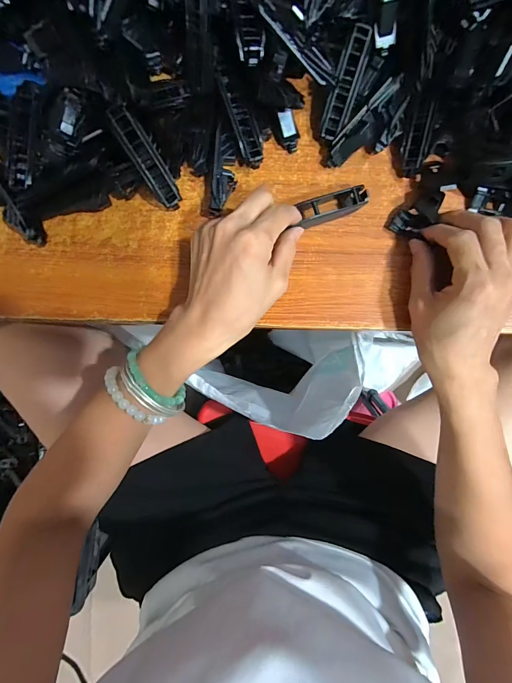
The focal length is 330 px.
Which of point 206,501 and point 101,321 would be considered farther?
point 206,501

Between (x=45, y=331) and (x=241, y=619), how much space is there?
29.1 centimetres

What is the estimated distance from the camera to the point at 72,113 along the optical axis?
0.806 feet

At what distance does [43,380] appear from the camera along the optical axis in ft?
1.019

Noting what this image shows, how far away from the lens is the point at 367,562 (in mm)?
315

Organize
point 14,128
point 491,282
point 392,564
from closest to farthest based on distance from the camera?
point 491,282
point 14,128
point 392,564

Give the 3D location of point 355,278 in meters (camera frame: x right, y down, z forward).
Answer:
(0.084, -0.053, 0.273)

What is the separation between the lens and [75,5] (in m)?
0.212

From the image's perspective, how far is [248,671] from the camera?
0.529 feet

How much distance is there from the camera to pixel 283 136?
26.5cm

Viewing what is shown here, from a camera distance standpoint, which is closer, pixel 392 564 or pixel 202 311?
pixel 202 311

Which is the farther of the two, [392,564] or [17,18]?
[392,564]

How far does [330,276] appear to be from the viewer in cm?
27.4

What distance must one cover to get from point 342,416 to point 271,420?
111mm

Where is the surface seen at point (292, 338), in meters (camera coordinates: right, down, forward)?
(0.080, -0.006, 0.721)

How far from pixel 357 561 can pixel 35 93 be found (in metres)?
0.483

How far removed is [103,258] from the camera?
0.905ft

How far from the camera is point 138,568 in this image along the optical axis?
376mm

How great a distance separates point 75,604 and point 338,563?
533 millimetres

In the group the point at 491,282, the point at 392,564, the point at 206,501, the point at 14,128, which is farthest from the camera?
the point at 206,501

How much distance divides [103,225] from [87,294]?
2.35 inches

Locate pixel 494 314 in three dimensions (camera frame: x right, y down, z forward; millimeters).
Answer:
(160, -18, 217)

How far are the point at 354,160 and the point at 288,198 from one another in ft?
0.205
